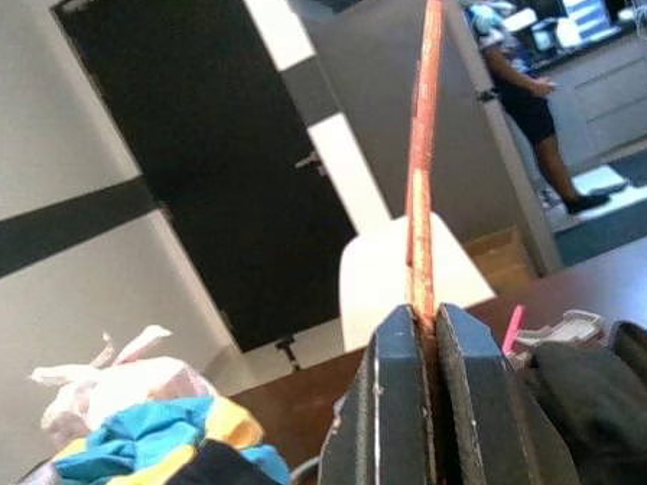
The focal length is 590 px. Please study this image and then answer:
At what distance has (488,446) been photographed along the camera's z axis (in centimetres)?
6.8

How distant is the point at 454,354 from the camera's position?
8.5cm

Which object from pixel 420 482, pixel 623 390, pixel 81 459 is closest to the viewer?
pixel 420 482

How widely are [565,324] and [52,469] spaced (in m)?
0.457

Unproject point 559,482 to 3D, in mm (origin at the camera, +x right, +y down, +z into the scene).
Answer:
(29, 29, 68)

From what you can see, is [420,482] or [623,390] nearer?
[420,482]

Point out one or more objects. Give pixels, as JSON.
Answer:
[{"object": "person", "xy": [509, 62]}]

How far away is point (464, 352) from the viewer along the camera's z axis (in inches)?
3.23

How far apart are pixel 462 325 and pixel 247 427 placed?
0.428 m

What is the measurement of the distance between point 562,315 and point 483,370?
0.549m

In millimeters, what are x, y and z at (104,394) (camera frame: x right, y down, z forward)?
(-250, 176, 695)

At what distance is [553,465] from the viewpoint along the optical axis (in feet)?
0.227

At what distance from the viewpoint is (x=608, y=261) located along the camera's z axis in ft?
2.098

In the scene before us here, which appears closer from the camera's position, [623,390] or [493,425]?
[493,425]

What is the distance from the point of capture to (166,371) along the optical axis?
2.413 feet

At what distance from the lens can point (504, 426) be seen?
0.071 m

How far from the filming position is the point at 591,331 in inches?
20.31

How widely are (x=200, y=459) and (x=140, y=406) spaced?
219 millimetres
